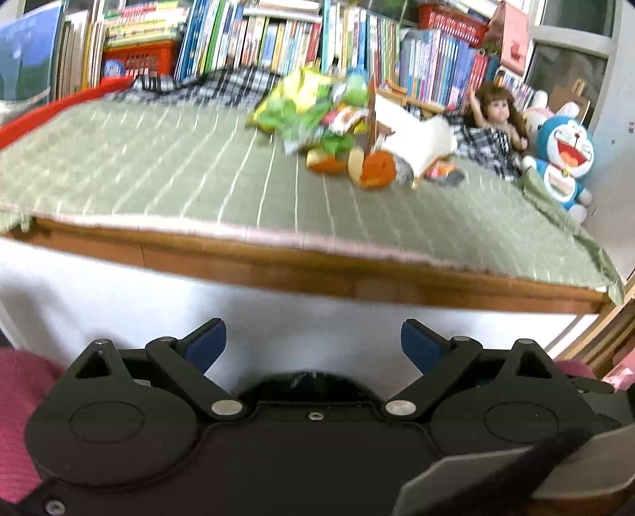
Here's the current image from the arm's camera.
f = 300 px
What's the camera's distance to the surface at (166,305)? -> 12.7 in
Which is nearer to us in this shot, the surface at (547,171) or the surface at (126,450)? -> the surface at (126,450)
Find out if the surface at (95,257) is farther than 5 in from the camera -> yes
Tell me the distance between the surface at (126,450) and the surface at (547,171). -> 31.0 in
